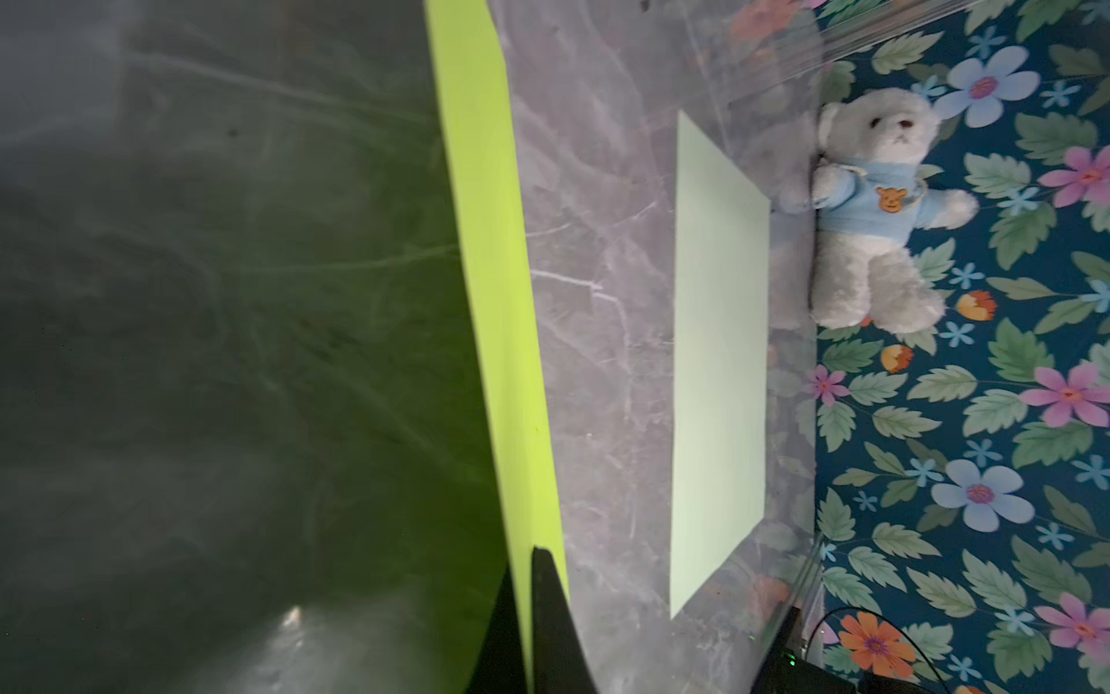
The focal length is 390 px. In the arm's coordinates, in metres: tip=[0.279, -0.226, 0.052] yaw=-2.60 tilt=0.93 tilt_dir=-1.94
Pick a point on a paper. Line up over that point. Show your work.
Paper: pixel (722, 210)
Where the gripper would land: (442, 522)
Offset right in the image: about 0.249 m
Offset up in the image: about 0.162 m
Image right, in the arm's axes = (cos(yaw), sin(yaw)) = (cos(-2.60), sin(-2.60)) = (-0.857, -0.516)
Image up, in the arm's axes = (-sin(yaw), cos(yaw)) = (0.516, -0.857)
Move = offset right * image right + offset up * image up = 0.249 * (-0.857, -0.516) + 0.162 * (0.516, -0.857) = (-0.130, -0.267) m
New position = tip + move = (0.279, -0.226) + (-0.130, -0.267) = (0.149, -0.493) m
Distance to move = sqrt((-0.130)^2 + (-0.267)^2) = 0.297 m
Lined up before the move (within 0.02 m)? 0.297 >= 0.02, so no
